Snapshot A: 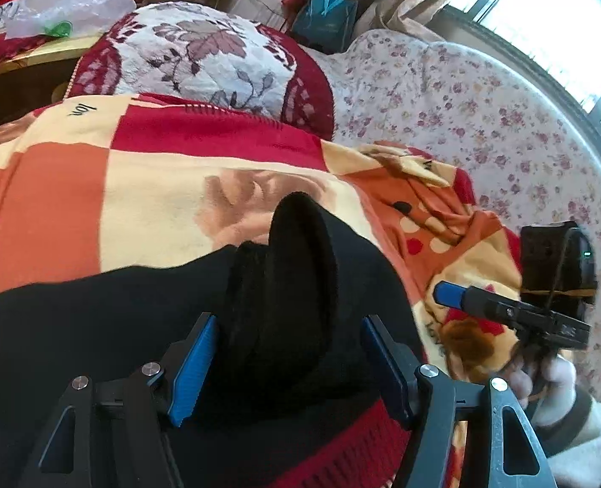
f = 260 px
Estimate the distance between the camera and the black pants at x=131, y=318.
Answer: approximately 10.7 cm
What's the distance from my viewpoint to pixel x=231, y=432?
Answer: approximately 10.6 cm
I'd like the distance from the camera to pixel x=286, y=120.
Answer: approximately 44.3 cm
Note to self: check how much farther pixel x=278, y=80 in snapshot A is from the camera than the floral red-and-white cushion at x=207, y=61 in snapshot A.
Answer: approximately 8.3 cm
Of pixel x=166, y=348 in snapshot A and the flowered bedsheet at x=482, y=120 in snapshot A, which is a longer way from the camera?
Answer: the flowered bedsheet at x=482, y=120 in snapshot A
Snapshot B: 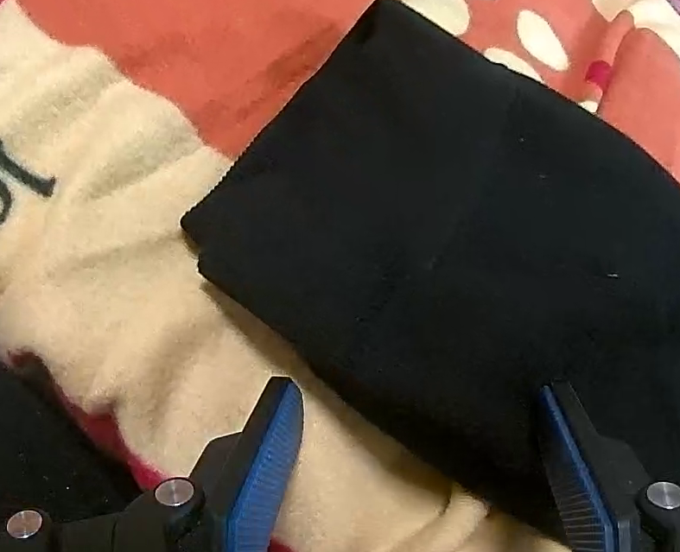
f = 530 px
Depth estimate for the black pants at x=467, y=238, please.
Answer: approximately 13.3 cm
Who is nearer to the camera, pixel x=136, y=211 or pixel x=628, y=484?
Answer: pixel x=628, y=484
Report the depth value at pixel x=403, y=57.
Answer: approximately 15.2 cm
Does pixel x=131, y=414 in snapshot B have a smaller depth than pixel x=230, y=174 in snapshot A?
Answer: yes
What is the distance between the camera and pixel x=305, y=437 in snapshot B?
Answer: approximately 12.7 cm
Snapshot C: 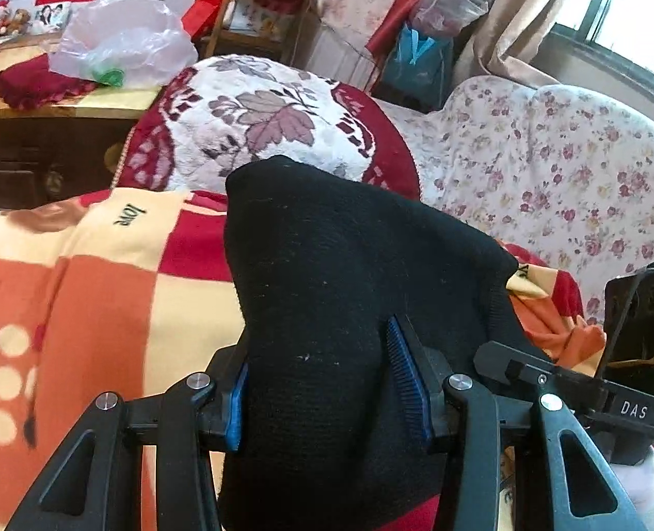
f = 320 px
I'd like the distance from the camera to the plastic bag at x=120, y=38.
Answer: approximately 44.0 cm
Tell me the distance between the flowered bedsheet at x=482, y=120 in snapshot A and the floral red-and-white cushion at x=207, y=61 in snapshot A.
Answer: approximately 55.6 cm
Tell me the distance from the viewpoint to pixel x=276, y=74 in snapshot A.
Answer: approximately 39.9 cm
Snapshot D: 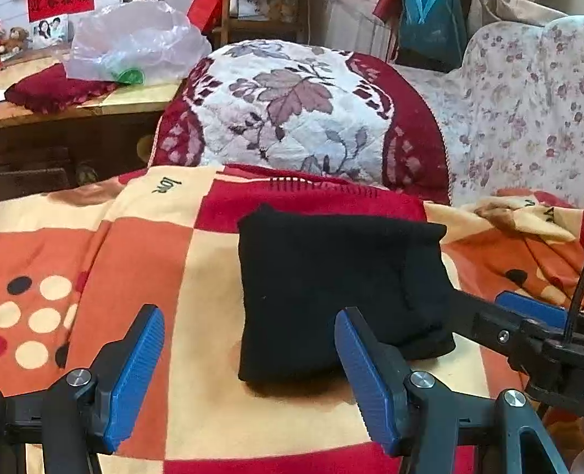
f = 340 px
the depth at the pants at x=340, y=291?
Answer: approximately 26.9 cm
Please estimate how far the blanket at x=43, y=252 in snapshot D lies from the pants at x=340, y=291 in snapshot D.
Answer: approximately 31.4 cm
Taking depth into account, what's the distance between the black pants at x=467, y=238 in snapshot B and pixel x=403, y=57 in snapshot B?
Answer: approximately 6.2 cm
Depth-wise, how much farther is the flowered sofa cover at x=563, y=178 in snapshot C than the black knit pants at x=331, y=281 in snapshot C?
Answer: approximately 35.3 cm
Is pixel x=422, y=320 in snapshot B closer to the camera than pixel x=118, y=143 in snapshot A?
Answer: yes
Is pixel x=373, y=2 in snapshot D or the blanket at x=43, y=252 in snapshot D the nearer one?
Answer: the blanket at x=43, y=252 in snapshot D
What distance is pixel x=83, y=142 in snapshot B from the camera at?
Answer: approximately 12.9 cm
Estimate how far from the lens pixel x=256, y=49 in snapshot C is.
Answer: approximately 112.4 cm
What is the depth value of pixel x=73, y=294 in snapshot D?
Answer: approximately 27.1 cm
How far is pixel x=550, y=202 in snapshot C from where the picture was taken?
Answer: approximately 46.7 cm
